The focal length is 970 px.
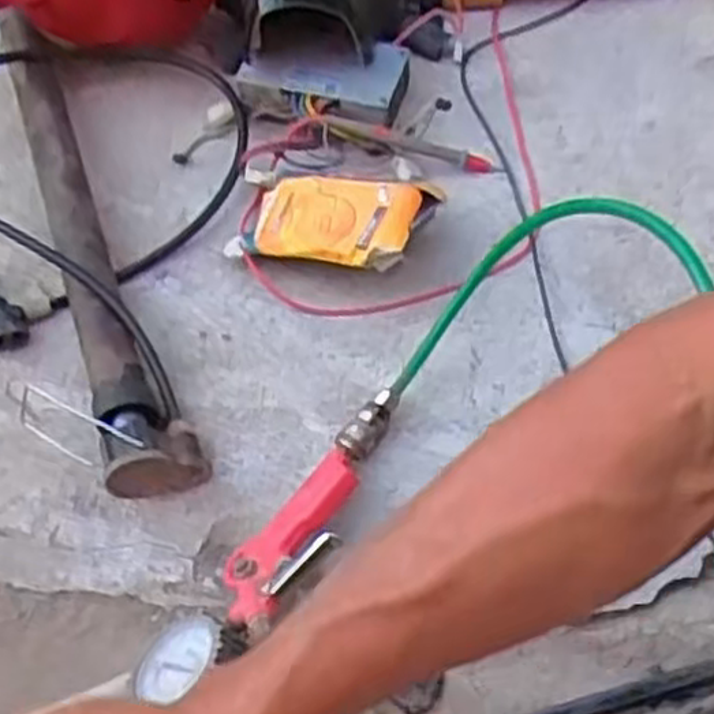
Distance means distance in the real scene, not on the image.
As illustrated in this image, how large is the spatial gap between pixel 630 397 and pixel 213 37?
628 mm

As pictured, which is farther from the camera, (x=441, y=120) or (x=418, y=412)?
(x=441, y=120)

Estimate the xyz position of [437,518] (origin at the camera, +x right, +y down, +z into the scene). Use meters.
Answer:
(0.031, 0.062, 0.365)

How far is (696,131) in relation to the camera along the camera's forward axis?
0.804 m

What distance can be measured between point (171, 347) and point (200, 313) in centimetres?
3.5

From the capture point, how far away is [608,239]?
2.426 ft

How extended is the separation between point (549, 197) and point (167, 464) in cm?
37.7

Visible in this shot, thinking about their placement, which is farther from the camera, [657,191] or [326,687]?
[657,191]

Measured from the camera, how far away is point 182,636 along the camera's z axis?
57.6cm

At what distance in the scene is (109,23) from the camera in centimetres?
86.9

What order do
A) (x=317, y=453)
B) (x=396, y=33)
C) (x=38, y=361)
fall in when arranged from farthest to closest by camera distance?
(x=396, y=33), (x=38, y=361), (x=317, y=453)

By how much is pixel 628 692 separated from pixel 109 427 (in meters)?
0.365

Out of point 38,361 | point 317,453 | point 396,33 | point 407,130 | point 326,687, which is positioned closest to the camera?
point 326,687

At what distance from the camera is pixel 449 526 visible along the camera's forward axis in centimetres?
36.0

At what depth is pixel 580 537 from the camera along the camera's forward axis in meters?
0.349

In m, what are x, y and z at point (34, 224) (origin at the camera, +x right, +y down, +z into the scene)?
(-0.242, -0.095, 0.793)

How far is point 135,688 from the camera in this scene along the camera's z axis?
0.568 meters

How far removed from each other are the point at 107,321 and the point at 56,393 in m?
0.072

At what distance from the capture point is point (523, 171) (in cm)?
80.4

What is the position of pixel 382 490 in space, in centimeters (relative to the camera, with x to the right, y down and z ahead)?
(1.8, 8.9, 63.8)

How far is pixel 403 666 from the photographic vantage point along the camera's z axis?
0.363 metres

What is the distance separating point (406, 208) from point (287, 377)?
0.464 ft
